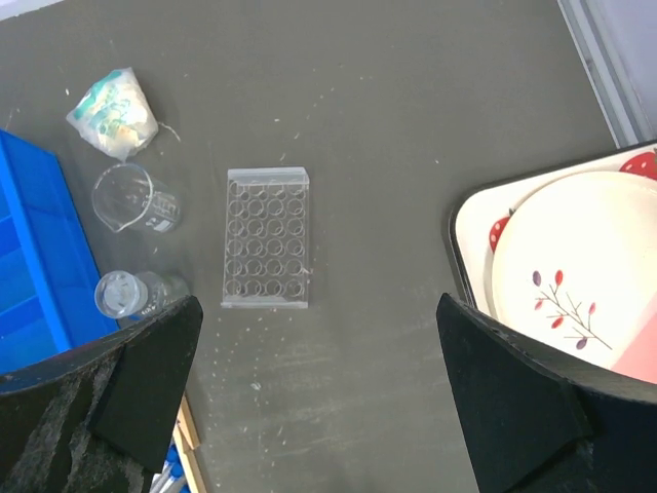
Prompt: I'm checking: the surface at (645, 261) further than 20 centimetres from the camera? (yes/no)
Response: Yes.

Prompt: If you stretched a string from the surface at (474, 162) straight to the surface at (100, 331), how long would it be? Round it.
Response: 40 centimetres.

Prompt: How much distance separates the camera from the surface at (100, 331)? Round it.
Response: 38 centimetres.

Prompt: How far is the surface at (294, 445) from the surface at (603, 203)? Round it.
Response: 37 centimetres.

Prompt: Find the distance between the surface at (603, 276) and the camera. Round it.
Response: 37 centimetres.

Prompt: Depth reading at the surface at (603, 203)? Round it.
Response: 38 centimetres.

